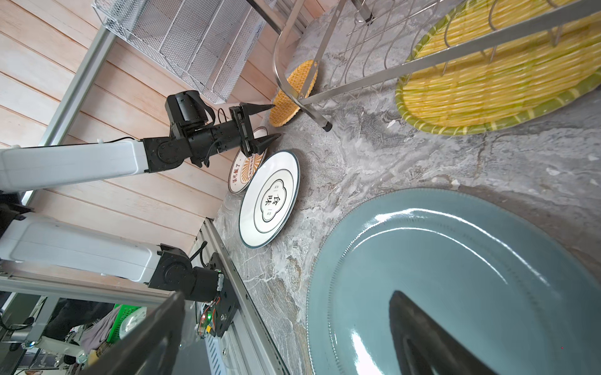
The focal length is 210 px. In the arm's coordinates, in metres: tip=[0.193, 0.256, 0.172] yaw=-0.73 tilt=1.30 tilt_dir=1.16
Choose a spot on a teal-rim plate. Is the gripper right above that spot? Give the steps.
Teal-rim plate: pixel (433, 244)
Going straight down, the gripper lands at: (424, 331)
Gap right in the image ~ 0.034 m
Gap up in the image ~ 0.060 m
Image right, in the arm's axes = (cos(yaw), sin(yaw)) = (cos(-0.73), sin(-0.73)) = (0.745, -0.667)
Image up, in the arm's axes = (-sin(yaw), cos(yaw)) = (0.667, 0.745)
Move = gap right * image right + gap up * image up = 0.034 * (0.745, -0.667) + 0.060 * (0.667, 0.745) = (0.065, 0.022) m
Goal = tip + move = (0.193, 0.256) + (0.065, 0.022) = (0.258, 0.278) m
Length of the move = sqrt(0.065**2 + 0.022**2) = 0.069 m
Lined up (within 0.02 m)? 0.069 >= 0.02, so no
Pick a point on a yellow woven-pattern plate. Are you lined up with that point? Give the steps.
Yellow woven-pattern plate: pixel (485, 97)
Going straight down, the gripper lands at: (424, 331)
Gap right in the image ~ 0.127 m
Gap up in the image ~ 0.165 m
Image right, in the arm's axes = (cos(yaw), sin(yaw)) = (cos(-0.73), sin(-0.73)) = (0.745, -0.667)
Image up, in the arm's axes = (-sin(yaw), cos(yaw)) = (0.667, 0.745)
Move = gap right * image right + gap up * image up = 0.127 * (0.745, -0.667) + 0.165 * (0.667, 0.745) = (0.205, 0.038) m
Goal = tip + move = (0.193, 0.256) + (0.205, 0.038) = (0.398, 0.294) m
Length of the move = sqrt(0.205**2 + 0.038**2) = 0.208 m
Lined up (within 0.02 m)? 0.208 >= 0.02, so no
